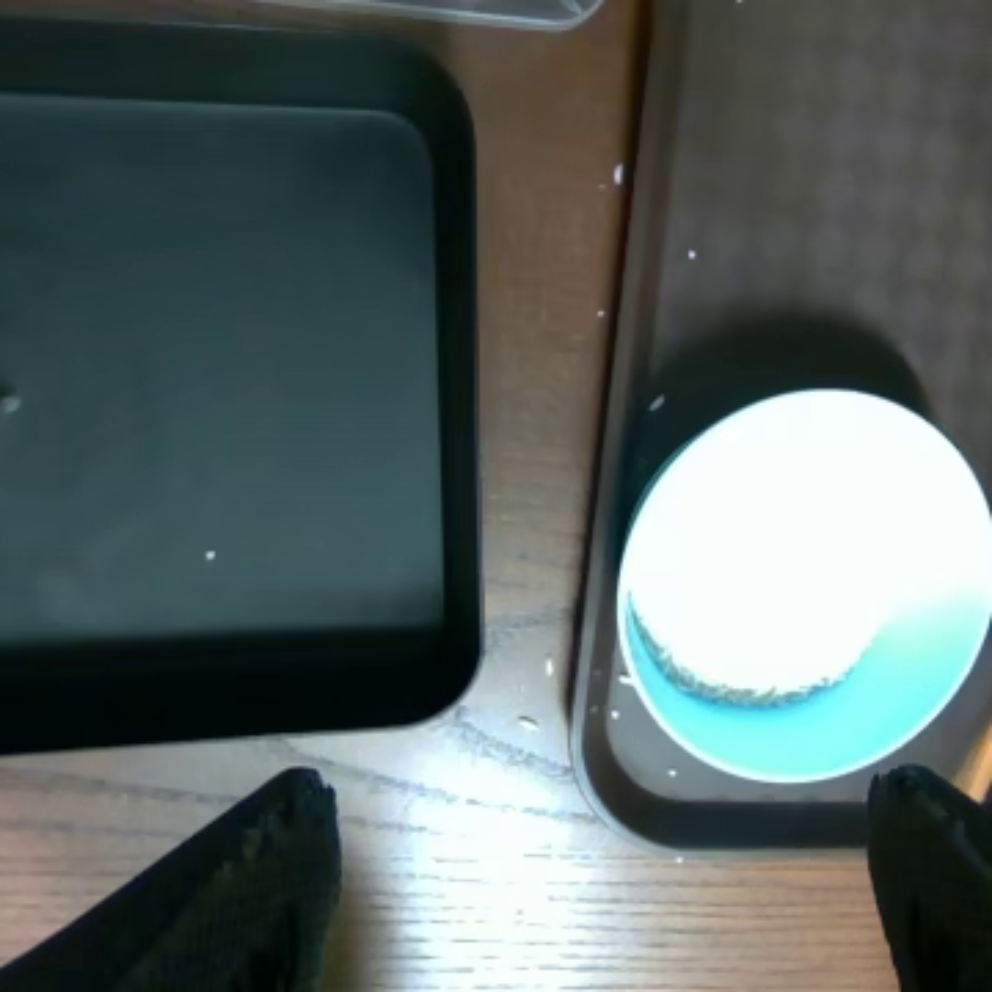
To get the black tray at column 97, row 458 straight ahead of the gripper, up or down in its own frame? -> down
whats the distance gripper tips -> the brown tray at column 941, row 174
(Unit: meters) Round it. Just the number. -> 0.27
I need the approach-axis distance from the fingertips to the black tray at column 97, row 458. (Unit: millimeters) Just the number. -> 172
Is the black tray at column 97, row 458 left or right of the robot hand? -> left
